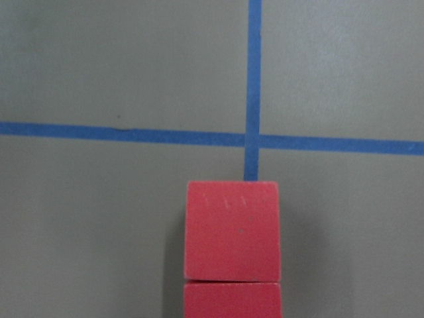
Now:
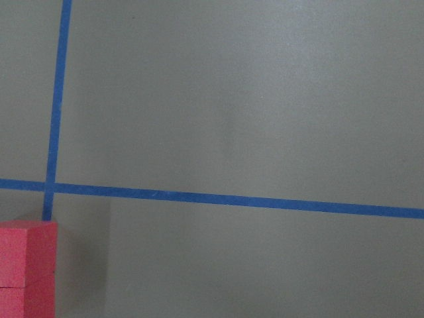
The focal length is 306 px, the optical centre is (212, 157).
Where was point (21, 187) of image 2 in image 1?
[208, 143]
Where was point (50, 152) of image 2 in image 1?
[248, 92]
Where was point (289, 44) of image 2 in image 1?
out of view
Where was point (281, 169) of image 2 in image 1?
out of view
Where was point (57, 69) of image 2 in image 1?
out of view
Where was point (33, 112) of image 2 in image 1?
[220, 41]
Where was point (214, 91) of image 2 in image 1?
out of view
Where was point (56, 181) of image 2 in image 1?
[260, 131]
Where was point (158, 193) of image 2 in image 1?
[415, 145]
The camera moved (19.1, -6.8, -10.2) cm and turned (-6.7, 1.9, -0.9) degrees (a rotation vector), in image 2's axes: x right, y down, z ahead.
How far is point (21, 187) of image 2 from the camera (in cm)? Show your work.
In image 1: (208, 143)
Lens distortion: small
Without the rotation = (208, 143) rotated by (6.7, -1.9, 0.9) degrees = (198, 107)
Parallax in x = 198 - 21 = 177 px
Pixels from centre = 198 - 212 = -14 px
Depth = (focal length · move right - pixels from centre · move ahead) / parallax = (306 · 19.1 - (-14) · (-10.2)) / 177 = (5844.6 - 142.8) / 177 = 5701.8 / 177 = 32.2 cm
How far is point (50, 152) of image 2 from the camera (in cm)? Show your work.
In image 1: (248, 92)
Lens distortion: small
Without the rotation = (248, 92) rotated by (6.7, -1.9, 0.9) degrees = (240, 54)
Parallax in x = 240 - 50 = 190 px
Pixels from centre = 240 - 212 = 28 px
Depth = (focal length · move right - pixels from centre · move ahead) / parallax = (306 · 19.1 - 28 · (-10.2)) / 190 = (5844.6 - (-285.6)) / 190 = 6130.2 / 190 = 32.3 cm
